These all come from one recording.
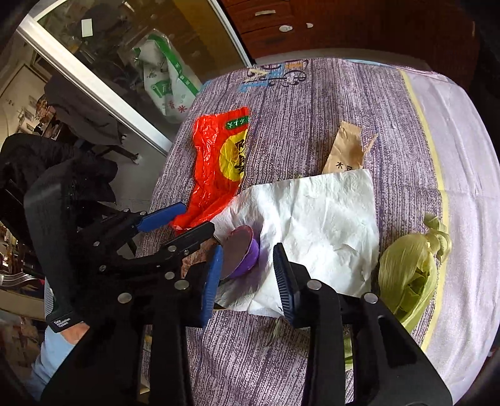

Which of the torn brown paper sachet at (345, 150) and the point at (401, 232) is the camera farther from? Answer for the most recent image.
The torn brown paper sachet at (345, 150).
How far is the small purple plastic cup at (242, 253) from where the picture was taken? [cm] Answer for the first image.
Approximately 15.3 cm.
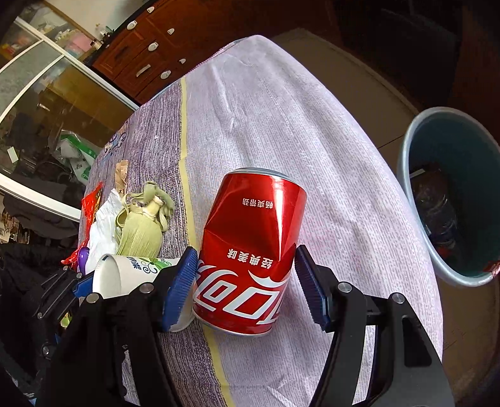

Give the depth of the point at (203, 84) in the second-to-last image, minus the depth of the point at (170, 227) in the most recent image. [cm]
71.0 cm.
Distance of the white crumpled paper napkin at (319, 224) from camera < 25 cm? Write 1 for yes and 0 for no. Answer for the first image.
1
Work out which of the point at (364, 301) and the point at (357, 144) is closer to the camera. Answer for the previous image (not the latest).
The point at (364, 301).
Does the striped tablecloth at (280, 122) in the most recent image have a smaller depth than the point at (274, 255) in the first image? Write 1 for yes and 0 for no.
0
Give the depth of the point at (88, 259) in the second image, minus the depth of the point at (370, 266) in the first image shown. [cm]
7.7 cm.
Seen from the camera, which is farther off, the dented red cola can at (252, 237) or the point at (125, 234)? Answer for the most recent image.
The point at (125, 234).
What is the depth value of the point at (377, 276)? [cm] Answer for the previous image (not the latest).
Approximately 13.3 cm.
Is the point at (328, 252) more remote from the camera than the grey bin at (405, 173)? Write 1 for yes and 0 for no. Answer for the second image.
0
